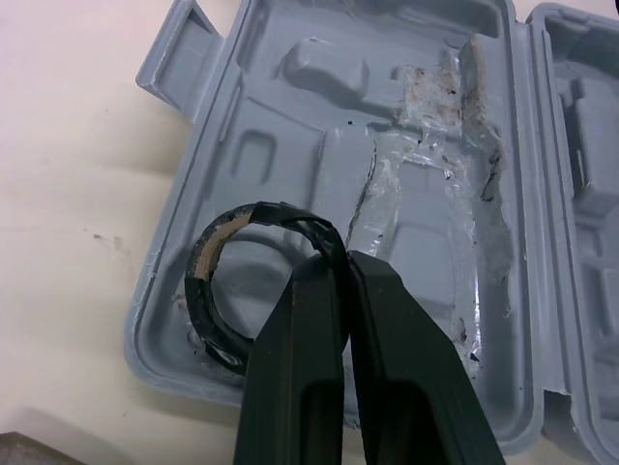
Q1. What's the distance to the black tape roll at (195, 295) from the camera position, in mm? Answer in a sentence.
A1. In this image, the depth of the black tape roll at (195, 295) is roughly 95 mm.

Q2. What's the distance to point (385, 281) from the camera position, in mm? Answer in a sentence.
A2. In this image, the depth of point (385, 281) is roughly 79 mm.

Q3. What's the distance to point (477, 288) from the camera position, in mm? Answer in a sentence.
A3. In this image, the depth of point (477, 288) is roughly 126 mm.

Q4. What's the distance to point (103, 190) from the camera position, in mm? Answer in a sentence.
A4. In this image, the depth of point (103, 190) is roughly 132 mm.

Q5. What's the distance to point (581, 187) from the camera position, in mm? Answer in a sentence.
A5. In this image, the depth of point (581, 187) is roughly 145 mm.

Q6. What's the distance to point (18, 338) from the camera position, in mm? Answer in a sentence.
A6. In this image, the depth of point (18, 338) is roughly 111 mm.

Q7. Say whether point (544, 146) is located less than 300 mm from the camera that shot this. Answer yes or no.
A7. yes

